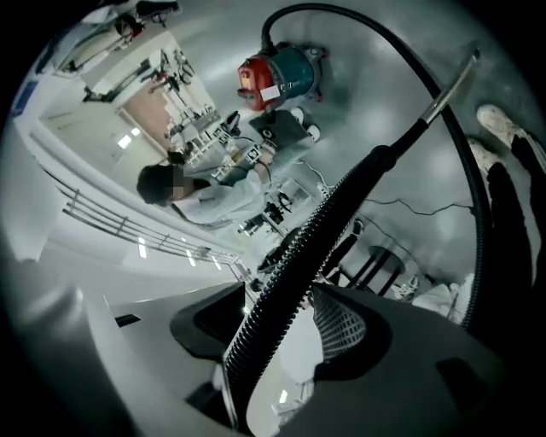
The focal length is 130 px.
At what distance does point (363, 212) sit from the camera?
47.10 inches

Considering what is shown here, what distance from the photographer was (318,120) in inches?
32.11

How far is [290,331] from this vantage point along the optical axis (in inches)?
128.91

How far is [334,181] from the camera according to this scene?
119.8cm

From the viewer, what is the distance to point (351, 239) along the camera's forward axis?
1.447m

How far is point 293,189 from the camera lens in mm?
2028

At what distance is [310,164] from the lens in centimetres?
131.2
